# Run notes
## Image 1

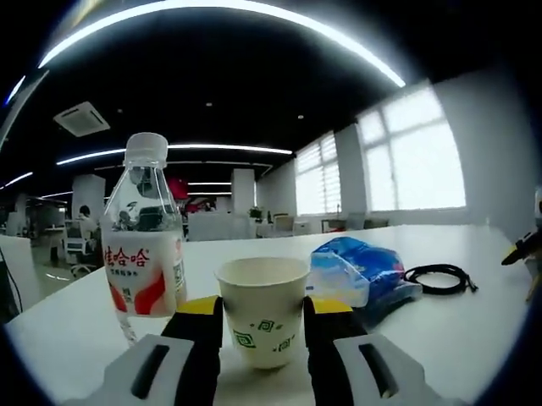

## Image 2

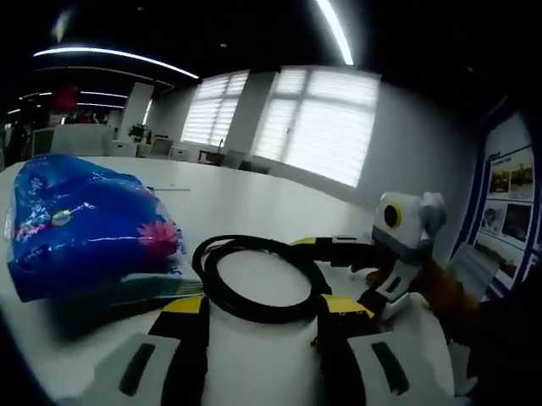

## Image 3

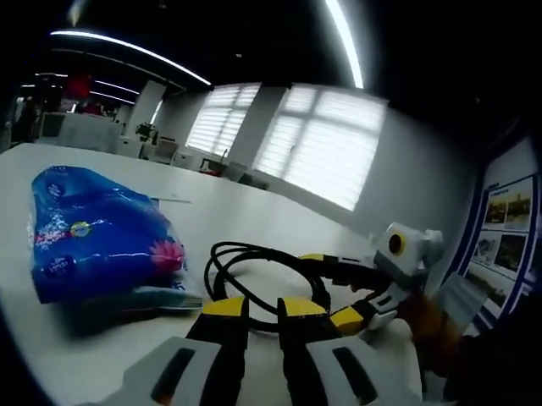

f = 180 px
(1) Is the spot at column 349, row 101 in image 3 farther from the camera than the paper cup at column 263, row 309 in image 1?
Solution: yes
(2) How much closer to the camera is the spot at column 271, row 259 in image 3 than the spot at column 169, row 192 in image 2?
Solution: 12 centimetres
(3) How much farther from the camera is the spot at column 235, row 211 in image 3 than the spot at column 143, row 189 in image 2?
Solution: 41 centimetres
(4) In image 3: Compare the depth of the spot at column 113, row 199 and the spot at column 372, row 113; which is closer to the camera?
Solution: the spot at column 113, row 199
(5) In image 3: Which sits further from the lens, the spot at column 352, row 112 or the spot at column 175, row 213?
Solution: the spot at column 352, row 112
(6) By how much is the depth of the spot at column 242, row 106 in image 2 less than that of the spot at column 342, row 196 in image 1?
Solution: 43 centimetres
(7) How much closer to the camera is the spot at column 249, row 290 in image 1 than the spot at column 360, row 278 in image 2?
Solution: 14 centimetres
